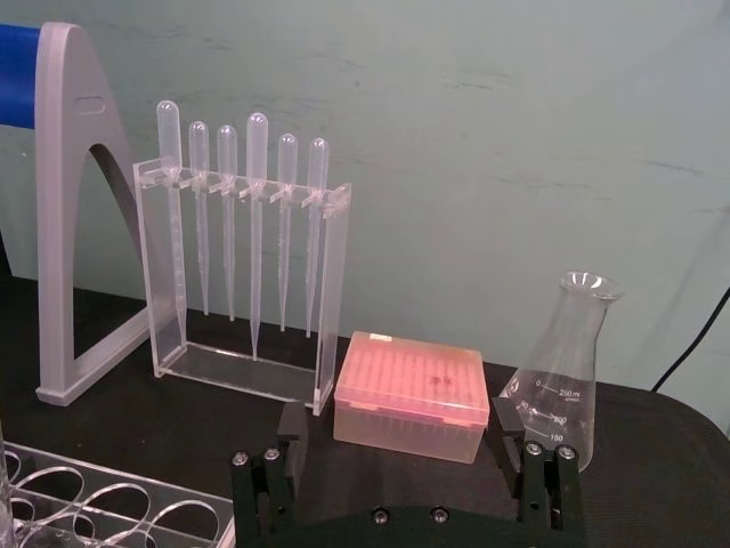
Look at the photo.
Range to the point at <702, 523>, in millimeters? 322
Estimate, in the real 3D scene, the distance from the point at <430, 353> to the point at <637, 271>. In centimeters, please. 52.5
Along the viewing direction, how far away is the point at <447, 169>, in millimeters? 701
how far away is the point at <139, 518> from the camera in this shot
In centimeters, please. 27.5
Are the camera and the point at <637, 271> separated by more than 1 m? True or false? false
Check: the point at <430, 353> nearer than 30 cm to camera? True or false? false
